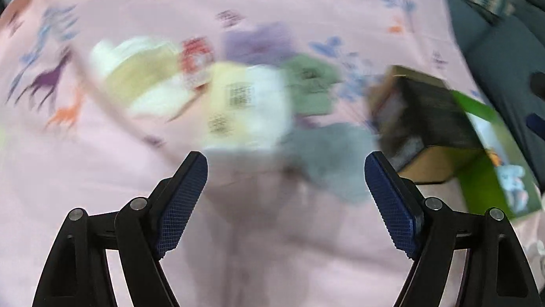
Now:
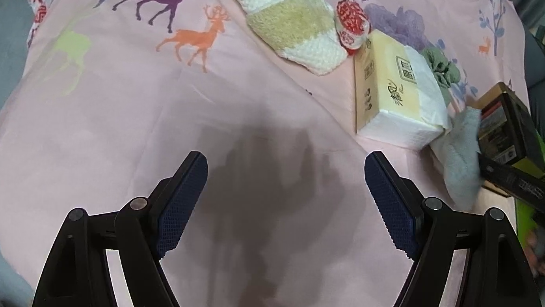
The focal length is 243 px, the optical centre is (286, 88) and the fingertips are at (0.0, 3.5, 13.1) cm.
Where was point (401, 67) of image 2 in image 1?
[229, 95]
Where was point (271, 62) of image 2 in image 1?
[123, 120]
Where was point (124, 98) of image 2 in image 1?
[29, 172]
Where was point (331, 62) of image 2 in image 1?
[174, 107]
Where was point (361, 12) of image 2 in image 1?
[203, 47]
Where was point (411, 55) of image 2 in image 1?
[258, 74]
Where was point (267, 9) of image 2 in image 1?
[110, 75]
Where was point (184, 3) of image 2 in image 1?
[62, 83]
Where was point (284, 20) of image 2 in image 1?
[123, 81]
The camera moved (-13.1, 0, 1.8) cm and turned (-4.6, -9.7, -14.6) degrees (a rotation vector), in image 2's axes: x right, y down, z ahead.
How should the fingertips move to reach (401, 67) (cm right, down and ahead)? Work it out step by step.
Same point in image 1: (229, 95)
Lens distortion: too large to triangulate
Depth ≈ 23.7 cm
Right of the camera ≈ 12.2 cm
Down from the camera ≈ -2.3 cm
From the fingertips = (right, down, depth) − fingertips = (12.2, -2.3, 23.7) − (0.0, 3.5, 13.1) = (12.2, -5.8, 10.6) cm
Between the fingers? no
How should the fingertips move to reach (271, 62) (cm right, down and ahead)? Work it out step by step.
Same point in image 1: (123, 120)
Lens distortion: too large to triangulate
Depth ≈ 23.0 cm
Right of the camera = (x − centre x) × depth / focal length = (271 − 286) × 23.0 / 243 = -1.4 cm
Down from the camera = (y − centre y) × depth / focal length = (62 − 88) × 23.0 / 243 = -2.5 cm
From the fingertips = (right, down, depth) − fingertips = (-1.4, -2.5, 23.0) − (0.0, 3.5, 13.1) = (-1.4, -6.0, 9.9) cm
Between the fingers? no
